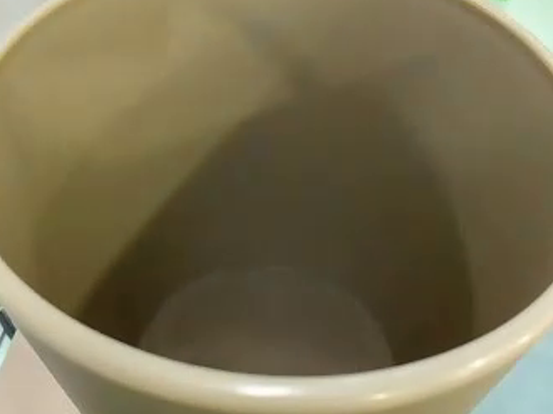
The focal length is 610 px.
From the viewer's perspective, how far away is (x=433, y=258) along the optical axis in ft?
0.42

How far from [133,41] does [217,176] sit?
1.66 inches

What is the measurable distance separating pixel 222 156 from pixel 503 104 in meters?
0.07

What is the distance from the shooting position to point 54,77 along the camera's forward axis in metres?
0.10

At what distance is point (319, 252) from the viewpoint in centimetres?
15.5

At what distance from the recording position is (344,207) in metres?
0.14

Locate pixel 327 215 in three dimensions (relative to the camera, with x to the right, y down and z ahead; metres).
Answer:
(0.012, 0.002, 0.148)

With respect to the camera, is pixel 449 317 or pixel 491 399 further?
pixel 491 399

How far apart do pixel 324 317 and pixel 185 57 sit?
0.249 feet

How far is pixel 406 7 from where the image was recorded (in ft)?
0.36

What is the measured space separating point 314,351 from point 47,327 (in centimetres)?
10.5

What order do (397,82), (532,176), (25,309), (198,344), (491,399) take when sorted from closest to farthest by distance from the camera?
1. (25,309)
2. (532,176)
3. (397,82)
4. (198,344)
5. (491,399)

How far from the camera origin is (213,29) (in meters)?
0.12

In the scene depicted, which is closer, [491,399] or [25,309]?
[25,309]

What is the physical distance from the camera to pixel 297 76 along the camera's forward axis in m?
0.13

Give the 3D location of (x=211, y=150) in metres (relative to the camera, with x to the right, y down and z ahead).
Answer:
(-0.014, -0.013, 0.136)

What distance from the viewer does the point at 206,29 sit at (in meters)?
0.12

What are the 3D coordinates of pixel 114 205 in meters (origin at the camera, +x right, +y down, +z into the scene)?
(-0.035, -0.001, 0.128)

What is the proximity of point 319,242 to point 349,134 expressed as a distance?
0.108 feet

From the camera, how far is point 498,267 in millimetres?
102

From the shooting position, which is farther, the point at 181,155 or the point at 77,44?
the point at 181,155

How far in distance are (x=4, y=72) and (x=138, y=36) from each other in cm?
3.1

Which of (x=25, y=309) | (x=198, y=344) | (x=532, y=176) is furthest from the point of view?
(x=198, y=344)
